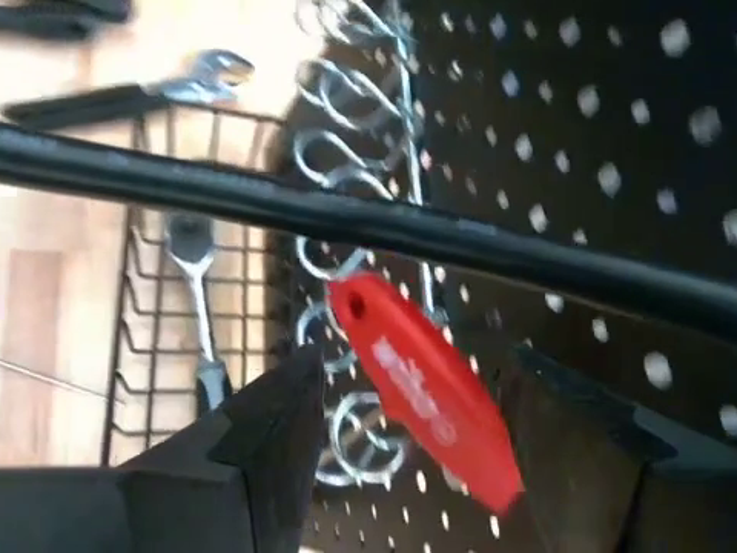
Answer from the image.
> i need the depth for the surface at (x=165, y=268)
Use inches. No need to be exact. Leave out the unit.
15
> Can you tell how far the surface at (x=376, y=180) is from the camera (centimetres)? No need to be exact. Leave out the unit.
27
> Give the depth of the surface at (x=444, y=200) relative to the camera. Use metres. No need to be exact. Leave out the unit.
0.22
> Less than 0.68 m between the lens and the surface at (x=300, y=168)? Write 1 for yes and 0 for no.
1
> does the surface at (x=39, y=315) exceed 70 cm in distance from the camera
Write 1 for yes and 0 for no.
0
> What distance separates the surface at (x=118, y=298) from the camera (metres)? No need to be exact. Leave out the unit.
0.35
